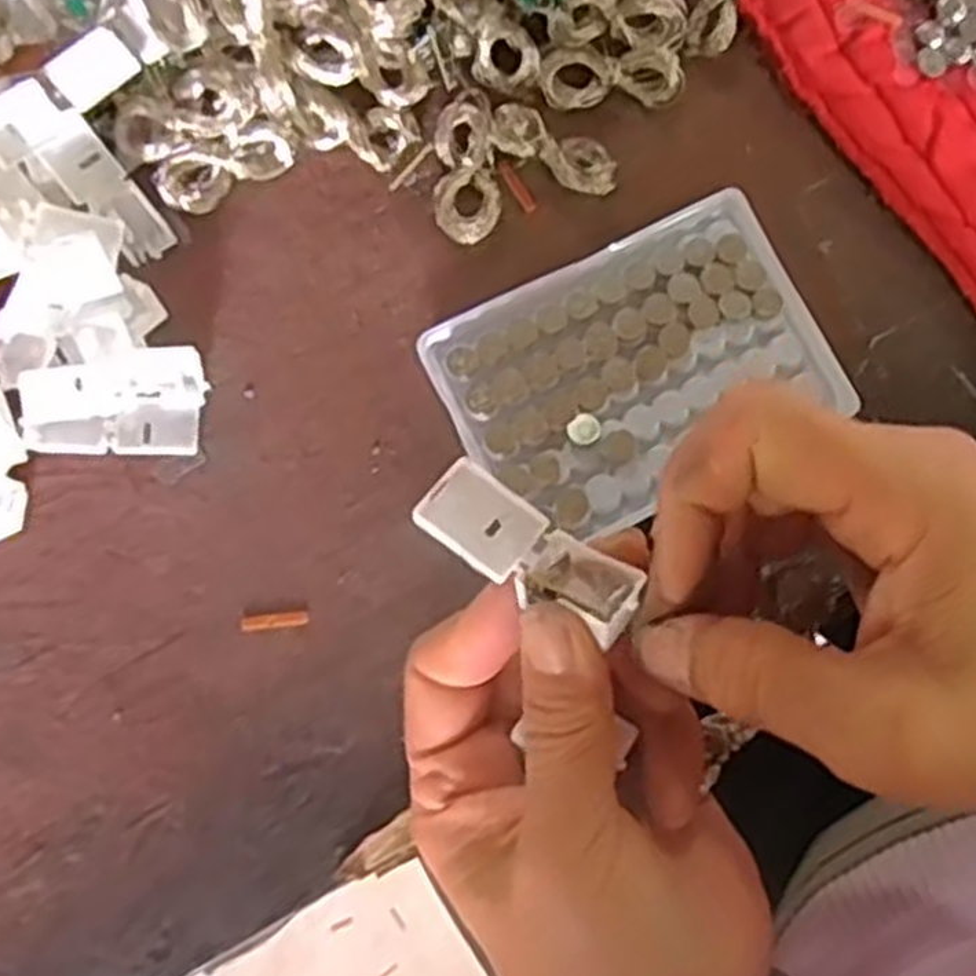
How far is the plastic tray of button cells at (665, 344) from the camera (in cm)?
37.4
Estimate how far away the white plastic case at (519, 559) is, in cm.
25.2
